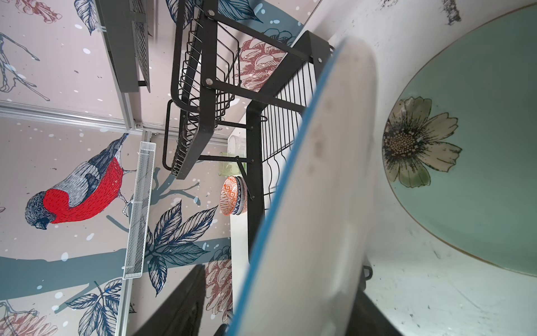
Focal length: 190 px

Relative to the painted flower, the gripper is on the left.
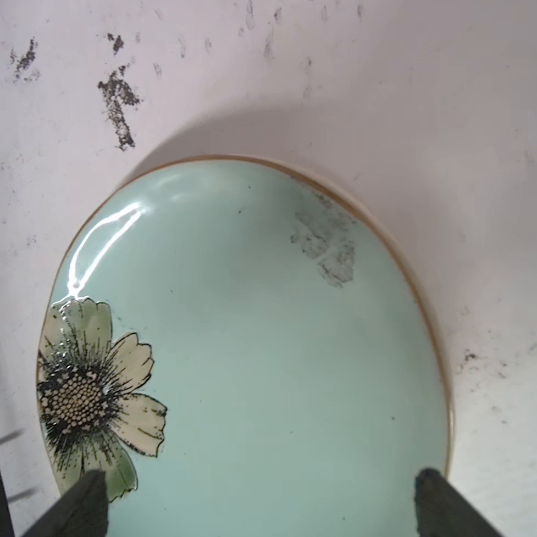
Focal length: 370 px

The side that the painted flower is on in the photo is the left.
